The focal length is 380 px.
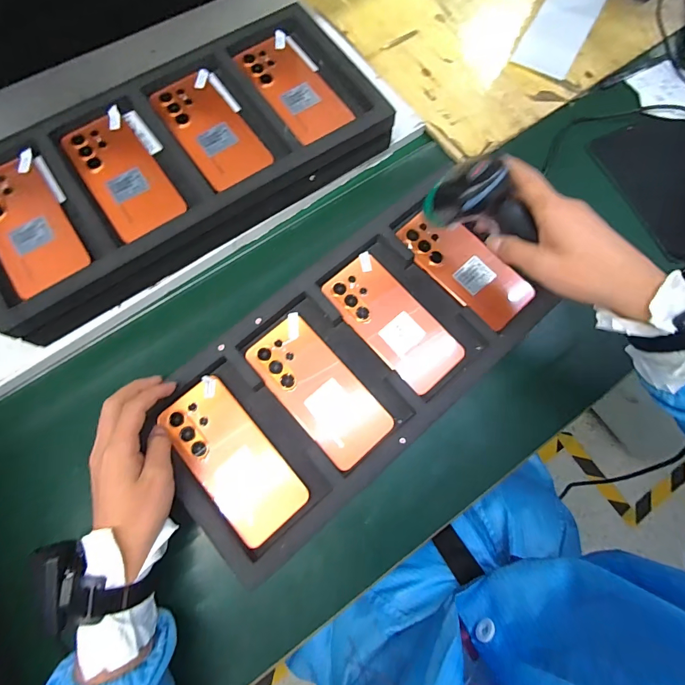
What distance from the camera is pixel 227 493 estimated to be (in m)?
0.389

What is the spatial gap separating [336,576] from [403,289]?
0.321 metres

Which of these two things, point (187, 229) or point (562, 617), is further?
point (187, 229)

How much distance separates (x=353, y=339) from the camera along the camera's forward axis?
0.436m

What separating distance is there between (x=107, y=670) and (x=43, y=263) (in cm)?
37.6

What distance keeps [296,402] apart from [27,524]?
30.0cm

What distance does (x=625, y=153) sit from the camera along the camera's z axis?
52.9 cm

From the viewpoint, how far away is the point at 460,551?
0.463 meters

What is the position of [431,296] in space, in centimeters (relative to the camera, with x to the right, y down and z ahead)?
(10.6, -5.5, 45.0)

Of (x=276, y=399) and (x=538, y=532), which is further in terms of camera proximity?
(x=538, y=532)

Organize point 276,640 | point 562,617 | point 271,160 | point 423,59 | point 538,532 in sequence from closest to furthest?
point 562,617 → point 276,640 → point 271,160 → point 538,532 → point 423,59

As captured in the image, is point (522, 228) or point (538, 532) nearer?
point (522, 228)

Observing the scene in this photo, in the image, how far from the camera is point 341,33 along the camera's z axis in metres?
0.570

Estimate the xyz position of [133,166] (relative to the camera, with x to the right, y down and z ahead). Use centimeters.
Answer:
(-24.0, -20.2, 43.5)

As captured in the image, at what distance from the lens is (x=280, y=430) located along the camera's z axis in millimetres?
409

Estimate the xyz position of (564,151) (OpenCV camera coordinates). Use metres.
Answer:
(0.309, -0.266, 0.528)

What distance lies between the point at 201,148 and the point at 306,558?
0.467 metres

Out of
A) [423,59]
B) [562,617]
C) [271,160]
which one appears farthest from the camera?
[423,59]

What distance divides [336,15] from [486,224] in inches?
17.80

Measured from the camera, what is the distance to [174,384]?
1.273ft

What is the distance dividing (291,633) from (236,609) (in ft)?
0.204

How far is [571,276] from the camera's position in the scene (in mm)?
326

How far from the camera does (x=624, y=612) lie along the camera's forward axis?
0.273 metres
